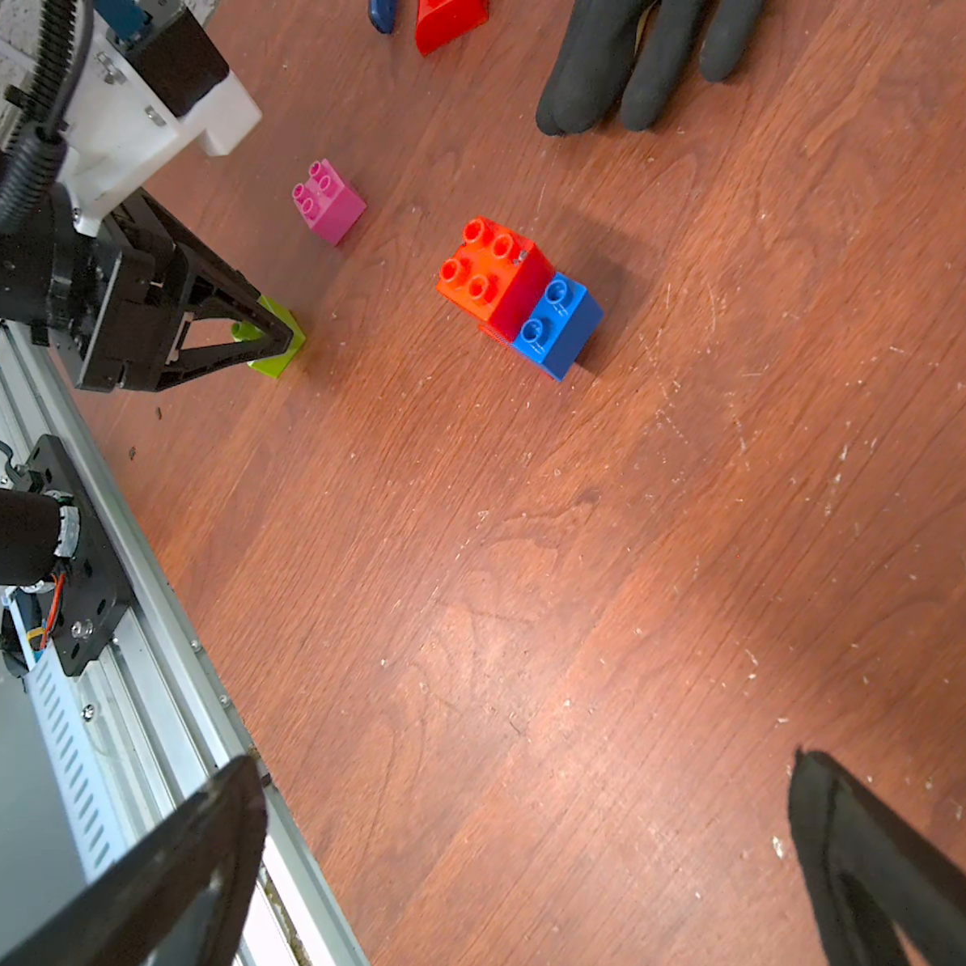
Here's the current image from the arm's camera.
[request] An instruction says 'move ___ from the black knitted glove to reach the pink brick at (x=329, y=204)' in the camera's view. Which word would make it wrong, left or right?
[reply] right
[request] With the origin at the black knitted glove and x increasing to the left in the image, is the pink brick at (x=329, y=204)'s x coordinate positive or negative?
[reply] positive
